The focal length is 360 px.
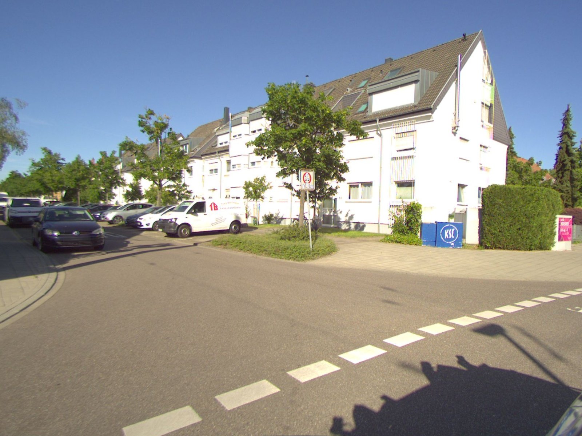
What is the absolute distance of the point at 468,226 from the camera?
1576cm

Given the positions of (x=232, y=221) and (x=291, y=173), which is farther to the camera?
(x=232, y=221)

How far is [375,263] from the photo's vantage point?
10803 millimetres

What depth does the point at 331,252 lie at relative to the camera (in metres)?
12.7

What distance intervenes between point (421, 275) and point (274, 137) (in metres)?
8.44

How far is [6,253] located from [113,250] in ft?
9.20

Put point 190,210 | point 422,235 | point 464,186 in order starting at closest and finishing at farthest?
1. point 422,235
2. point 190,210
3. point 464,186

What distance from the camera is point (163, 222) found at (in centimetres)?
1850

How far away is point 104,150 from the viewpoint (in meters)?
40.3

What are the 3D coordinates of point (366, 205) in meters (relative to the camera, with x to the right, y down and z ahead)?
(4.88, -0.77, 23.15)

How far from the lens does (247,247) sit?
13.0m

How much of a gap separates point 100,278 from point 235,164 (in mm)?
26427

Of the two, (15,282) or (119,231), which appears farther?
(119,231)

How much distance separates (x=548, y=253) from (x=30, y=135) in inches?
1520

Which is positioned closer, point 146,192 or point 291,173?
point 291,173

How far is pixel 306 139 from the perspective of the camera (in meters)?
13.5

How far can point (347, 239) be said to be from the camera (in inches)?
654

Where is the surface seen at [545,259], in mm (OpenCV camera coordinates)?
(8914, 1417, 12364)

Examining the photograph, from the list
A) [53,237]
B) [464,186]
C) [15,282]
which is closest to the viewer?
[15,282]

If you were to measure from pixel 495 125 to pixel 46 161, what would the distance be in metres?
74.3

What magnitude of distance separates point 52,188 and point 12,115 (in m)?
35.7

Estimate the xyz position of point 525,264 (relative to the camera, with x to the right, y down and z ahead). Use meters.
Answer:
(7.50, 1.43, 11.31)

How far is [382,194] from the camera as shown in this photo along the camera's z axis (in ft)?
72.5
